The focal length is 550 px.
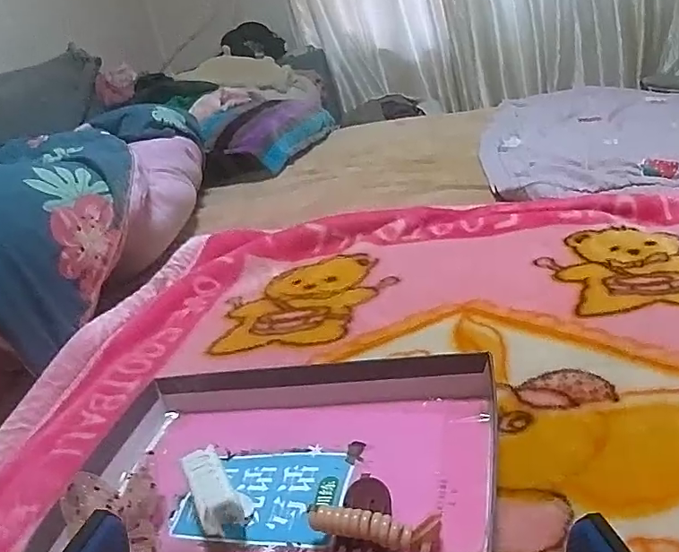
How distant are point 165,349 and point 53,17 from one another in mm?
2203

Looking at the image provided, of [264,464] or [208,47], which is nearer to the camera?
[264,464]

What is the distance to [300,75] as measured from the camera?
241.0cm

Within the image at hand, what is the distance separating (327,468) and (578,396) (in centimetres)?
19.4

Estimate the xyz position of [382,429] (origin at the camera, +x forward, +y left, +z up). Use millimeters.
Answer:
(397, -32, -114)

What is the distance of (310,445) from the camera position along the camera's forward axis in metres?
0.40

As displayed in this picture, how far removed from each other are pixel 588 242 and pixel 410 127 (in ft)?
3.36

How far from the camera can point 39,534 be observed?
318mm

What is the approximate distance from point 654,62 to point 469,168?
6.856ft

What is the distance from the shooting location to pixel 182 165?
1.14 m

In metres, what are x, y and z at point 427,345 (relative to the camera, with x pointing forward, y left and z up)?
(0.490, -0.080, -0.062)

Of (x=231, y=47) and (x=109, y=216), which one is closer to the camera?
(x=109, y=216)

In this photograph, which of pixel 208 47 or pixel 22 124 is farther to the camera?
pixel 208 47

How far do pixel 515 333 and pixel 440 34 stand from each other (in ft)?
8.00

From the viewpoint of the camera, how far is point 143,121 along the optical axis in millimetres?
1152

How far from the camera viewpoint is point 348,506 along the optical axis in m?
0.32

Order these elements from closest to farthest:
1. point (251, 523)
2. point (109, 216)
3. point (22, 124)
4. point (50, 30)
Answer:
point (251, 523) → point (109, 216) → point (22, 124) → point (50, 30)

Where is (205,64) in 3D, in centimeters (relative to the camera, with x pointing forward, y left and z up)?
(240.7, 61.9, 100.9)

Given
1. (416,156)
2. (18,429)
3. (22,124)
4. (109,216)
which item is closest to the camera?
(18,429)

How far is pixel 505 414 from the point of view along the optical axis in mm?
383

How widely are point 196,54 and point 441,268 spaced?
8.339ft

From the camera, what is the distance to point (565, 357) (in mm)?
425

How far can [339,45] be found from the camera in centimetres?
266.4
